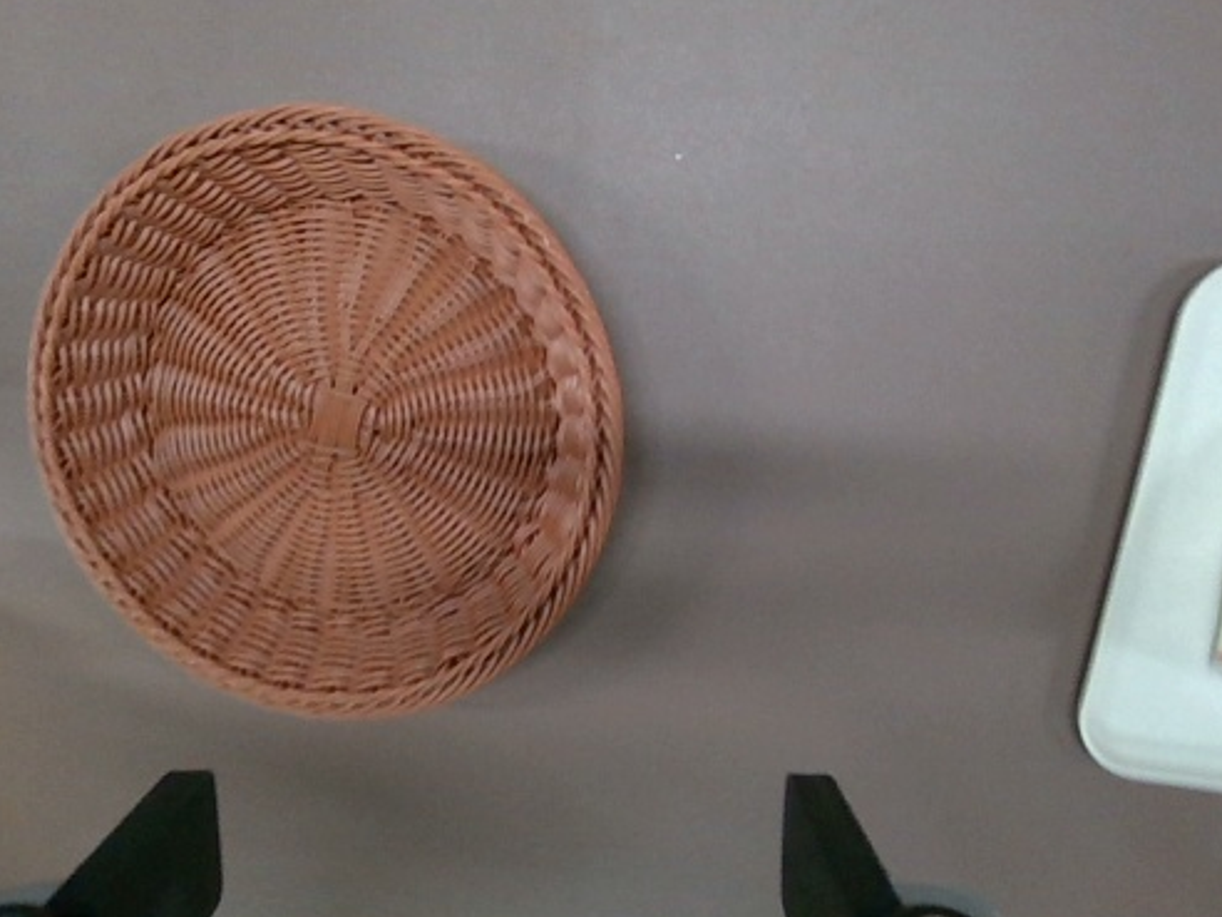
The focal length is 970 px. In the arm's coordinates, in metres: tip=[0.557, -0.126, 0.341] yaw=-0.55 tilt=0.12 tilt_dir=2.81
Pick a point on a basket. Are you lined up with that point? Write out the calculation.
Basket: at (326, 406)
Going straight down, the gripper lands at: (633, 455)
Gap right in the picture ≈ -0.159 m
Gap up in the picture ≈ 0.026 m
Picture right, in the arm's axes = (cos(yaw), sin(yaw)) = (cos(-0.55), sin(-0.55)) = (0.853, -0.523)
Picture up, in the arm's axes = (-sin(yaw), cos(yaw)) = (0.523, 0.853)
Move = gap right × picture right + gap up × picture up = -0.159 × (0.853, -0.523) + 0.026 × (0.523, 0.853) = (-0.122, 0.105) m
New position = tip + move = (0.557, -0.126) + (-0.122, 0.105) = (0.435, -0.021) m
Distance to move = √((-0.122)² + 0.105²) = 0.161 m
Lined up (within 0.02 m)? 0.161 ≥ 0.02, so no
